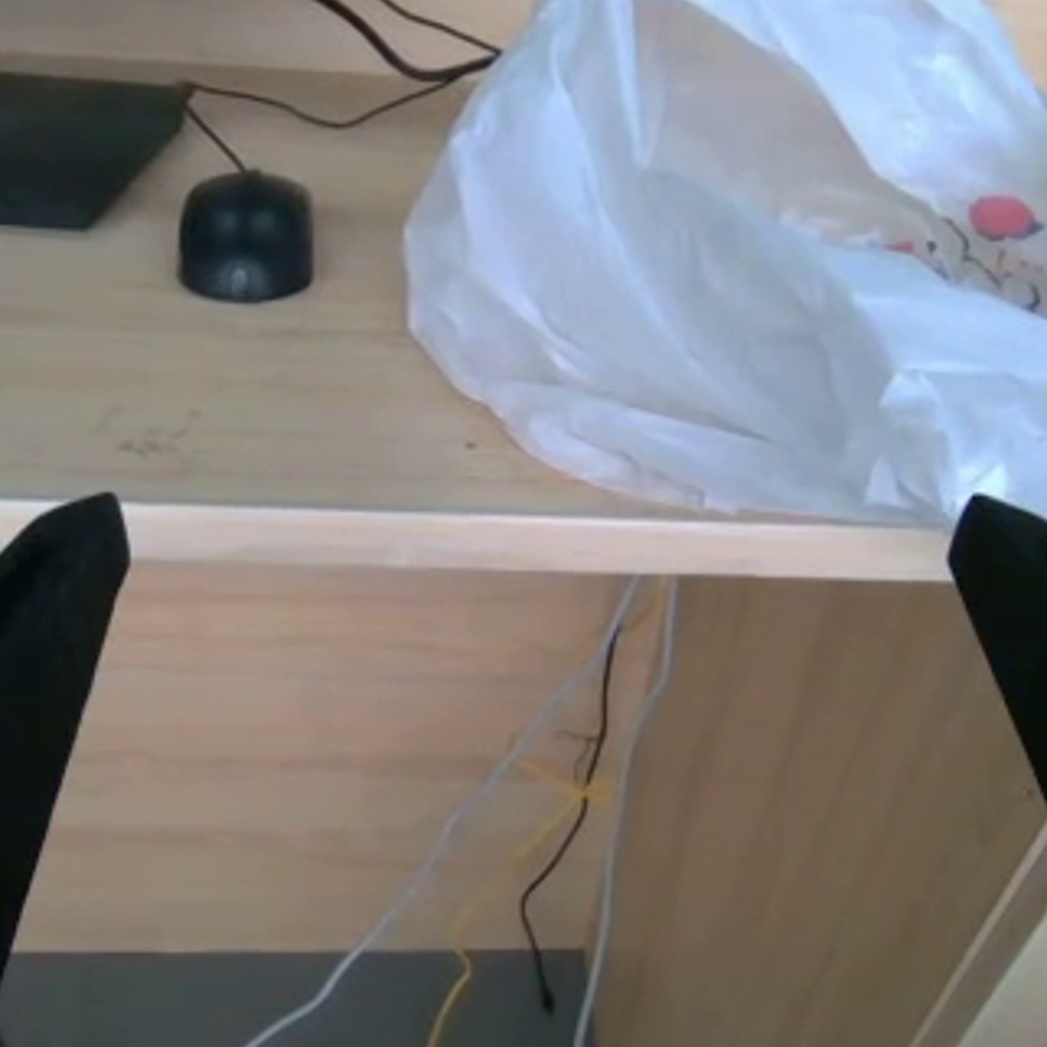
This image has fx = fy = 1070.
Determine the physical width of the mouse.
Around 0.050 meters.

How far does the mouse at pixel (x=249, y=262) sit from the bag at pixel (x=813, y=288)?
Around 0.237 meters.

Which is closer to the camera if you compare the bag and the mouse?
The bag.

